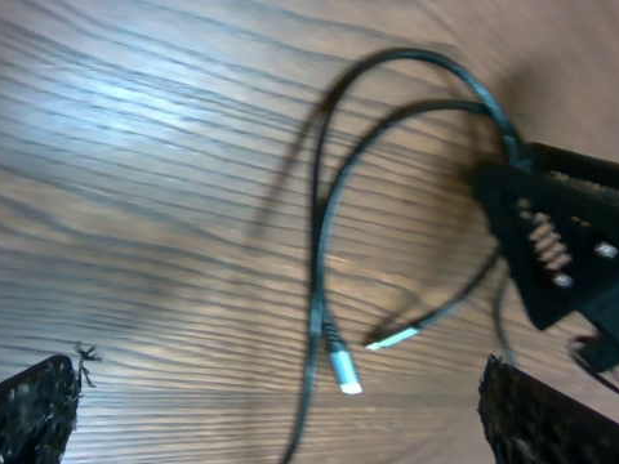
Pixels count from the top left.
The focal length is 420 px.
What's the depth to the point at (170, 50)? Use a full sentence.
From where the picture was taken, the point at (170, 50) is about 13.4 centimetres away.
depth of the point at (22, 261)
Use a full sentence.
The distance from the camera to the point at (22, 261) is 12.6 centimetres.
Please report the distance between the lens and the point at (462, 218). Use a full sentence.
The camera sees the point at (462, 218) at a depth of 25.6 centimetres.
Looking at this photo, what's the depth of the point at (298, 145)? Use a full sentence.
The estimated depth of the point at (298, 145) from the camera is 17.3 centimetres.
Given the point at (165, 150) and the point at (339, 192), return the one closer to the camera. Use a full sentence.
Between the point at (165, 150) and the point at (339, 192), the one more in the foreground is the point at (165, 150).
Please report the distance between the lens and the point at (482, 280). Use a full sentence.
As far as I can tell, the point at (482, 280) is 29.1 centimetres from the camera.
